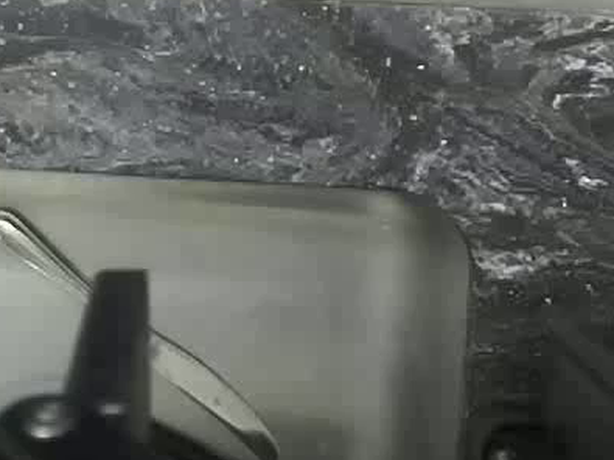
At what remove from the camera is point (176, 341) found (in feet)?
2.209

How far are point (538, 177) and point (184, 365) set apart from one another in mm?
251

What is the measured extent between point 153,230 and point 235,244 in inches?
1.91

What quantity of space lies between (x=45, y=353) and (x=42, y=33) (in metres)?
0.236

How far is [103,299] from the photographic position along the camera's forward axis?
0.470 ft

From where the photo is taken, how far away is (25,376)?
26.40 inches

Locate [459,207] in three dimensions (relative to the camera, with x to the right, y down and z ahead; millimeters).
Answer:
(70, -11, 534)

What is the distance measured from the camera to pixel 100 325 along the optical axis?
0.138 meters

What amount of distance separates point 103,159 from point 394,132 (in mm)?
133

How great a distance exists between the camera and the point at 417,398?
2.162 ft

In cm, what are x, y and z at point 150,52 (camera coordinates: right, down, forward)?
(-7.1, -8.0, 50.6)

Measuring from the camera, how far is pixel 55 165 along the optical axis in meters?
0.509

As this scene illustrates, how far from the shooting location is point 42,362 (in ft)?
2.200

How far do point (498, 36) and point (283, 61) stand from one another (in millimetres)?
99

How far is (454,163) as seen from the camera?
0.530 m

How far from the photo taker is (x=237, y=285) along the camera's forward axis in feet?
2.196

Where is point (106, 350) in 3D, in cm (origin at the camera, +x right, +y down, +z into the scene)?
(-2.3, 1.4, 13.1)
